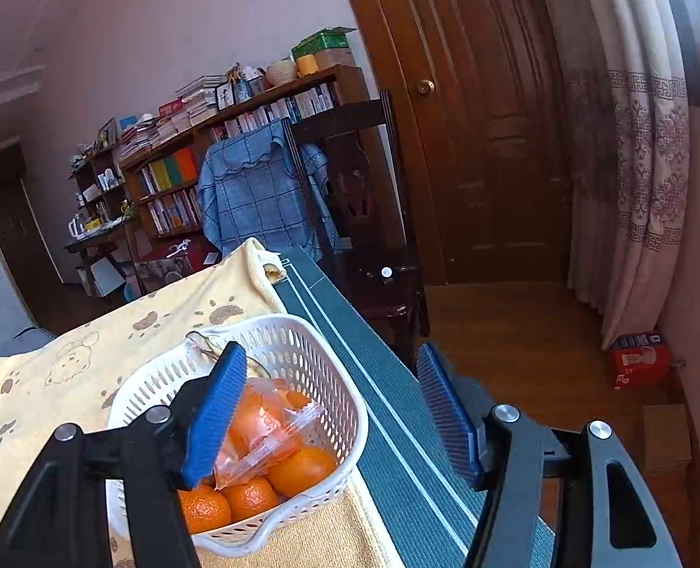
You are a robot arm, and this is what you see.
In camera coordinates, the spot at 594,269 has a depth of 102.5 cm.
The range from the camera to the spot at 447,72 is 114.3 cm.
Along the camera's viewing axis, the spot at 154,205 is 191.6 cm out.
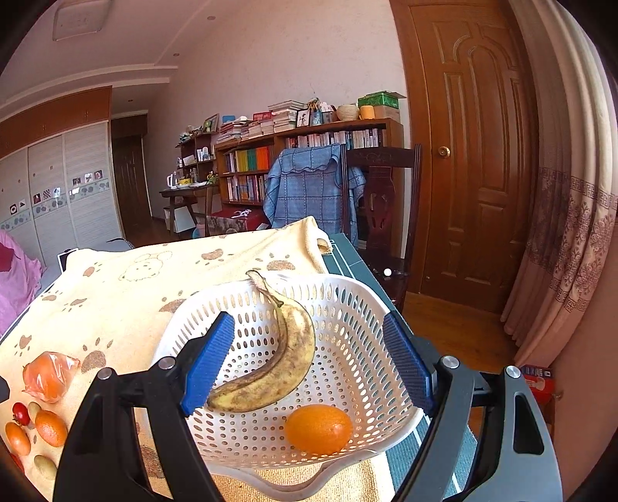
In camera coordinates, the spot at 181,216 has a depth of 297.9 cm.
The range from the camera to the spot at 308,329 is 19.6 cm.
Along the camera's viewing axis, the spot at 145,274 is 36.9 cm out.
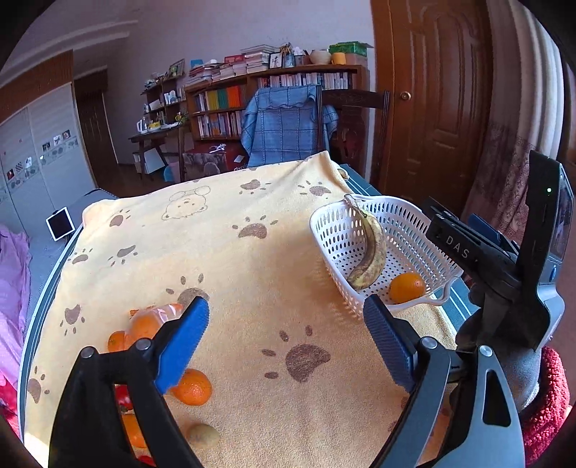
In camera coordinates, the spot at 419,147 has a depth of 122.2 cm.
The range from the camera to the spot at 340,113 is 108.4 cm.
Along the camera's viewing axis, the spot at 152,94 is 206.8 cm out.
